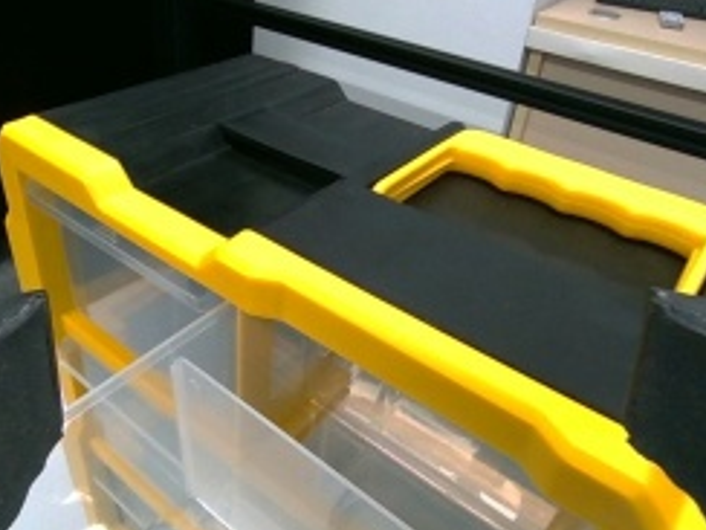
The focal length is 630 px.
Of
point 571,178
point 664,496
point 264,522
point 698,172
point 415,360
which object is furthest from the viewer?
point 698,172

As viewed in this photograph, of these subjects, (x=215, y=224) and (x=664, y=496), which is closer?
(x=664, y=496)

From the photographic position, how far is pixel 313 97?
305mm

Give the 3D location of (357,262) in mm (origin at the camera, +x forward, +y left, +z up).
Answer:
(188, -1, 1)

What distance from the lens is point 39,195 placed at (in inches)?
9.60

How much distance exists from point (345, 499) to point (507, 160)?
16.0cm

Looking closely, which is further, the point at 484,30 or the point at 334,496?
the point at 484,30

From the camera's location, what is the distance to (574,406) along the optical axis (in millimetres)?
149

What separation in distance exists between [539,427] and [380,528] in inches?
1.81

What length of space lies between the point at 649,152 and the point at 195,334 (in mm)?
1295

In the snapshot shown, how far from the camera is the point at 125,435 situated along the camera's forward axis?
0.588ft

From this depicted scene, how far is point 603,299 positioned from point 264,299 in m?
0.097

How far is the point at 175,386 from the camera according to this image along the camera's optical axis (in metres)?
0.186

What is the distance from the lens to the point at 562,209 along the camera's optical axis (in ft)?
0.834

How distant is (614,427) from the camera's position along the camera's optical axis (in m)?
0.145

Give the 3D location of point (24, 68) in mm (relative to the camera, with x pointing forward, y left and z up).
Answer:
(1478, 810, 487)

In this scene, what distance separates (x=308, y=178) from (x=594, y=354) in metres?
0.121

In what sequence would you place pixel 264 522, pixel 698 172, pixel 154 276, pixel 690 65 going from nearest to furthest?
pixel 264 522 < pixel 154 276 < pixel 690 65 < pixel 698 172

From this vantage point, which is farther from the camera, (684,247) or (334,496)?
(684,247)

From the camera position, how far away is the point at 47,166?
0.746 ft

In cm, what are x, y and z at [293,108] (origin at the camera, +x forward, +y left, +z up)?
(29.1, 2.8, 7.2)

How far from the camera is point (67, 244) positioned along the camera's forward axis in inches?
10.47

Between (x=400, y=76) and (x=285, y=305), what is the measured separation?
138.4 cm
